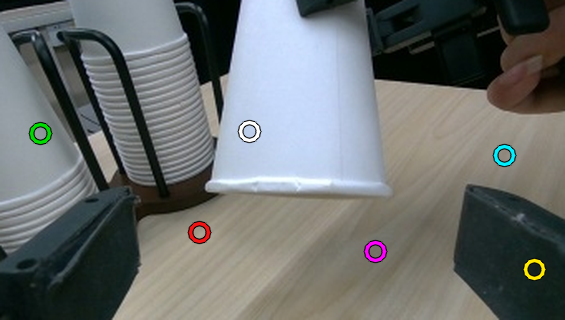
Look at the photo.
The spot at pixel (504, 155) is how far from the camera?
28.2 centimeters
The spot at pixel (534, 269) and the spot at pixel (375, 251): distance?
14.0 centimeters
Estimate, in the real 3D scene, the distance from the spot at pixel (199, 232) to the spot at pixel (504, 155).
23.6 centimeters
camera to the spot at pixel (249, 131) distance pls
13.3 centimeters
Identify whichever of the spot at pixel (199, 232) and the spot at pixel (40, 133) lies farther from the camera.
The spot at pixel (199, 232)
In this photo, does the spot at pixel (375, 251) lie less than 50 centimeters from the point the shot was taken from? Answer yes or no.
Yes
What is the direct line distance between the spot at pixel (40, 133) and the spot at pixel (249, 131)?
13.9 centimeters
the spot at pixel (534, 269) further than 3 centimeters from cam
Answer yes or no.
Yes
